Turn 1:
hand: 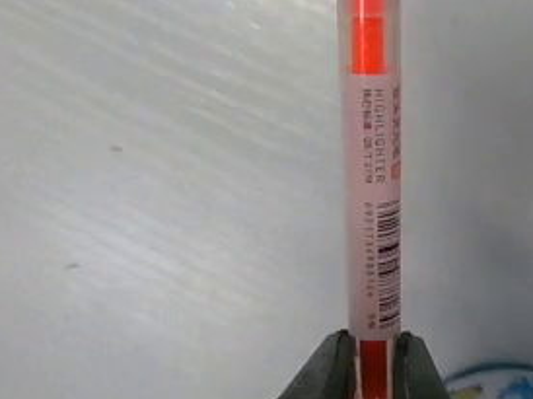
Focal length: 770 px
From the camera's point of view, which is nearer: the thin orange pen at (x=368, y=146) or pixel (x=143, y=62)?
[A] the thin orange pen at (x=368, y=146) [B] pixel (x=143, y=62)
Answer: [A]
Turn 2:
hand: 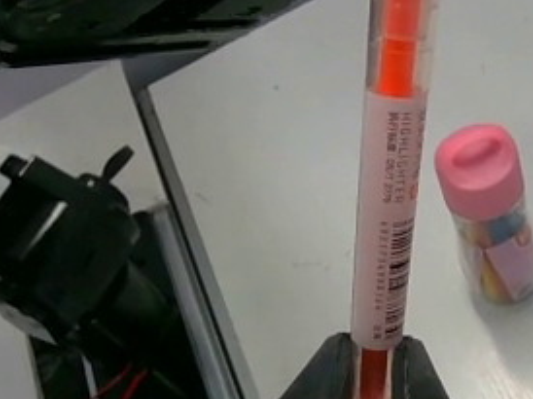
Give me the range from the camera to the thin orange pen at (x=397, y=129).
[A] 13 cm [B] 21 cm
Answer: [A]
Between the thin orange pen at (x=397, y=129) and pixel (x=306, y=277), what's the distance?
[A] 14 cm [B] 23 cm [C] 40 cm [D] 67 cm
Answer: [C]
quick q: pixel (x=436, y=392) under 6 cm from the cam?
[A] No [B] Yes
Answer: [A]
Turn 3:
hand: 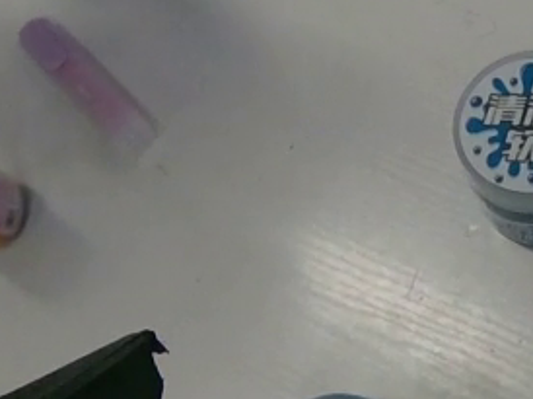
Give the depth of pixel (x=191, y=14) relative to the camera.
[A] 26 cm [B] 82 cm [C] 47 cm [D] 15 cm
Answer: [C]
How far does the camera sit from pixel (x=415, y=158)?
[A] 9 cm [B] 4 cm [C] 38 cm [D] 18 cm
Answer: [C]
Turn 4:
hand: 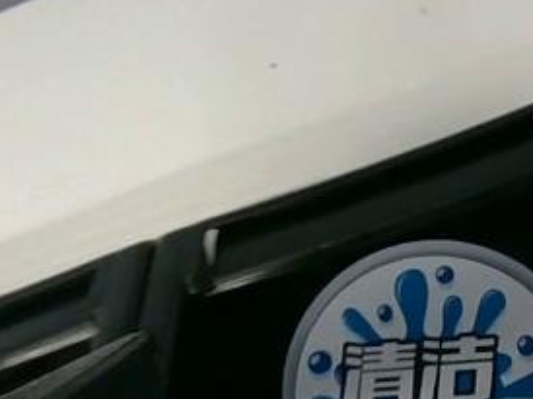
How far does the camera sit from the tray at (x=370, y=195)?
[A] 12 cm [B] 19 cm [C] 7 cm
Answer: [B]
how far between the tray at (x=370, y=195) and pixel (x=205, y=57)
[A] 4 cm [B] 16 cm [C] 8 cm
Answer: [C]
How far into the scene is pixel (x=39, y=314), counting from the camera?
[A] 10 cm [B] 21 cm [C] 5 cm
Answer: [B]
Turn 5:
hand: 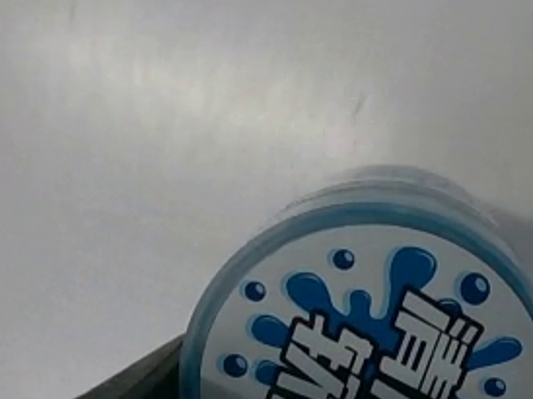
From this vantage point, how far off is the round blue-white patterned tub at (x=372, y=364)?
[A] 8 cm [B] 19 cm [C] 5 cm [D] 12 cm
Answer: [D]
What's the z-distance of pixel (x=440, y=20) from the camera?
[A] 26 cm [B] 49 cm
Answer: [A]
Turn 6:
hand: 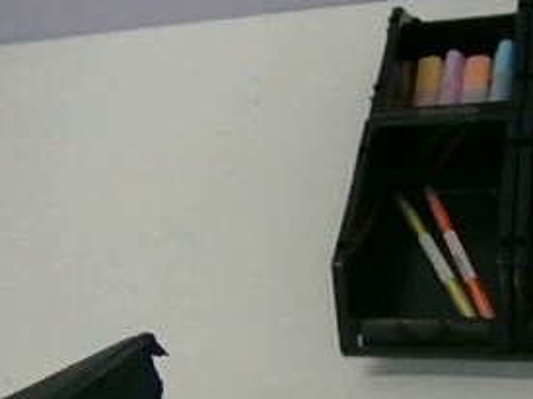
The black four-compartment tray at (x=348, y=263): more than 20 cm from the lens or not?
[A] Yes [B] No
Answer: [A]
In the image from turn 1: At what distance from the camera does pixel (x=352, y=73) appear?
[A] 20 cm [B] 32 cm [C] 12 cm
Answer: [C]
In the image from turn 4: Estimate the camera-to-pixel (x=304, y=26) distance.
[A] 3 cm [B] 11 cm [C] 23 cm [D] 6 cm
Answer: [C]
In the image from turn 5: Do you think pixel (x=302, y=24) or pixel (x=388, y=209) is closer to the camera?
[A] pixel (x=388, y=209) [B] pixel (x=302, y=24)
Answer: [A]
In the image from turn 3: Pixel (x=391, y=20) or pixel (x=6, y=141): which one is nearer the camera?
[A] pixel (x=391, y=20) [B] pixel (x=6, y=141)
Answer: [A]
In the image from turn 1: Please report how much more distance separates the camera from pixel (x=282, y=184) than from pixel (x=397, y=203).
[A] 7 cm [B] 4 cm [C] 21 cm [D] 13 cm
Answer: [A]
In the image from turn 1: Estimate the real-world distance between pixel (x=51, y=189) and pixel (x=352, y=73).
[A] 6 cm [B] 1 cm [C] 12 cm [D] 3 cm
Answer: [C]
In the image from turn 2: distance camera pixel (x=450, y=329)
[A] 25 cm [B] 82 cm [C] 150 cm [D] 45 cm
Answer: [D]
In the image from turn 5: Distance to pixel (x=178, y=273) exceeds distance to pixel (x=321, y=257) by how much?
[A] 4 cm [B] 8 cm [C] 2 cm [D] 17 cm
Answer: [D]
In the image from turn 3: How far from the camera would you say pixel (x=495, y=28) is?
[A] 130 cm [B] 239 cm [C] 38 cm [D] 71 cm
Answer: [C]
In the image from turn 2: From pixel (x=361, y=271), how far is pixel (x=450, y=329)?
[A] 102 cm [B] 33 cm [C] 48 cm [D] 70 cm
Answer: [B]
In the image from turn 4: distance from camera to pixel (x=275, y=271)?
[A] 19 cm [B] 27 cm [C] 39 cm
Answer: [A]
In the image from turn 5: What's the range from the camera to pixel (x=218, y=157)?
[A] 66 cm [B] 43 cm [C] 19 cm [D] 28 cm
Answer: [D]
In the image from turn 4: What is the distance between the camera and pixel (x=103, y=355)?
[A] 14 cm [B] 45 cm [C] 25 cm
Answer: [A]
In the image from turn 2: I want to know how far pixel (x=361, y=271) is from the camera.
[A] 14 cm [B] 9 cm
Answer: [A]
